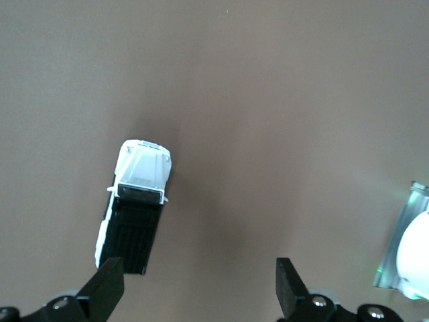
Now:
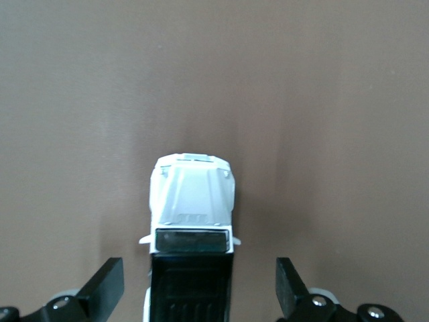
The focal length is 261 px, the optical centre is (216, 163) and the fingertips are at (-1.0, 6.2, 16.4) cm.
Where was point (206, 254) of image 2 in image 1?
[146, 202]
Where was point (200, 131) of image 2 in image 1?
[155, 127]
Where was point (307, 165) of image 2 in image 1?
[219, 162]
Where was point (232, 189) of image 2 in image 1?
[169, 168]
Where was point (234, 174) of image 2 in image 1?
[172, 159]
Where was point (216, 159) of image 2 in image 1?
[162, 148]
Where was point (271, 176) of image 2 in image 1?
[195, 165]
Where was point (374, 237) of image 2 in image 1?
[251, 213]
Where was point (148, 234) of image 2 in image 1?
[112, 186]
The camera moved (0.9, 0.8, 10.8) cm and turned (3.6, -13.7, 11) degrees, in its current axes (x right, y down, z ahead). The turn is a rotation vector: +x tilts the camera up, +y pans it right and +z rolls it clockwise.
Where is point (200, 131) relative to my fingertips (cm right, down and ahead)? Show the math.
In image 1: (155, 127)
Lens distortion: small
Without the rotation = (155, 127) rotated by (-3.6, 13.7, -11) degrees = (214, 150)
Parallax in y = 150 − 131 = 19 px
Pixels from centre = 150 − 163 = -13 px
Depth = (focal length × move down − pixels from centre × move ahead) / parallax = (261 × 0.8 − (-13) × 10.8) / 19 = (208.8 − (-140.4)) / 19 = 349.2 / 19 = 18.4 cm
Right of the camera = (x − centre x) × depth / focal length = (200 − 216) × 18.4 / 261 = -1.1 cm
Down from the camera = (y − centre y) × depth / focal length = (131 − 163) × 18.4 / 261 = -2.3 cm
From the fingertips = (right, down, depth) − fingertips = (-1.1, -2.3, 18.4) − (-1.0, 6.2, 16.4) = (-0.1, -8.5, 2.0) cm
Would closing now pinch that exact spot? no
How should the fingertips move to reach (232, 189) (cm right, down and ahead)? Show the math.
In image 1: (169, 168)
Lens distortion: small
Without the rotation = (169, 168) rotated by (-3.6, 13.7, -11) degrees = (235, 187)
Parallax in x = 235 − 232 = 3 px, too small to triangulate
Depth ≈ 15.5 cm
Right of the camera = (x − centre x) × depth / focal length = (232 − 216) × 15.5 / 261 = 1.0 cm
Down from the camera = (y − centre y) × depth / focal length = (189 − 163) × 15.5 / 261 = 1.5 cm
From the fingertips = (right, down, depth) − fingertips = (1.0, 1.5, 15.5) − (-1.0, 6.2, 16.4) = (2.0, -4.7, -0.9) cm
Would closing now pinch that exact spot? no
